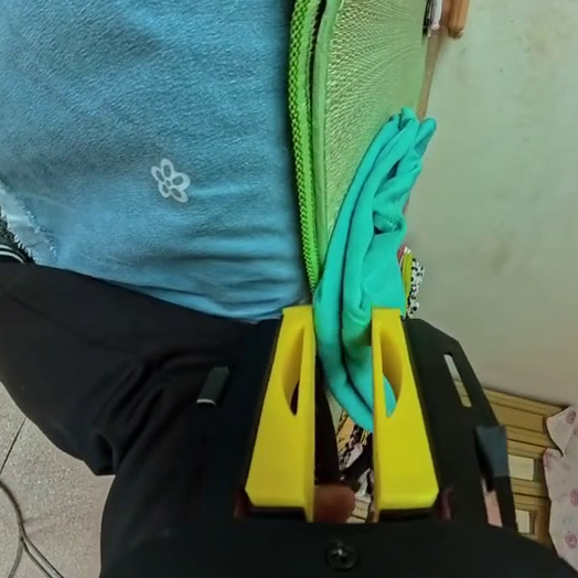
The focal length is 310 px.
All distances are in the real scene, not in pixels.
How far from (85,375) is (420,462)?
0.23m

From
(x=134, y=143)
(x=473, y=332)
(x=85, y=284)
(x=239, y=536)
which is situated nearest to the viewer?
(x=239, y=536)

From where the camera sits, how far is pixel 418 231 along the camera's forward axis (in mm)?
1405

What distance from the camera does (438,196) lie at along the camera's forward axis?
48.58 inches

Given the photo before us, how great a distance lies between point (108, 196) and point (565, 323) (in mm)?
2059

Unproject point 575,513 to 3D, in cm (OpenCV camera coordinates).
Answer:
(197.4, 157.8, 116.3)

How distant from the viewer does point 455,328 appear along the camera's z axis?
1.76 metres

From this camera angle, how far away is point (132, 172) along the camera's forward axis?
15.8 centimetres

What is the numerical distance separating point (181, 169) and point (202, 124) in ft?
0.09

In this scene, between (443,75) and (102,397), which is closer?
(102,397)

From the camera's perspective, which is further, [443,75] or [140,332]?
[443,75]

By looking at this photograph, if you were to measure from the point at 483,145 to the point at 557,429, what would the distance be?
2.22 m

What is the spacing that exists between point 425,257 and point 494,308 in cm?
53.5

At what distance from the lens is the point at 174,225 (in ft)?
0.58

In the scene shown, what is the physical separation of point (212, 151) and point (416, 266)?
56.75 inches

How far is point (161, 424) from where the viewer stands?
0.18 meters

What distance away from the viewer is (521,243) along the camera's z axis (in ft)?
3.84

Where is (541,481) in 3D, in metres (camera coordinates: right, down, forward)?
(1.804, 1.398, 1.466)

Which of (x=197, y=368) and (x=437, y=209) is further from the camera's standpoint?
(x=437, y=209)

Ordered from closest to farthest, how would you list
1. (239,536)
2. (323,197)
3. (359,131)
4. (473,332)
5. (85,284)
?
(239,536) < (323,197) < (359,131) < (85,284) < (473,332)

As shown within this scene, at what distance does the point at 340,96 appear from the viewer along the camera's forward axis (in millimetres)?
162

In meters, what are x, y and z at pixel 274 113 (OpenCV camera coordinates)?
(-0.009, -0.079, 0.129)

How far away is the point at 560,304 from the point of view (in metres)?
1.25
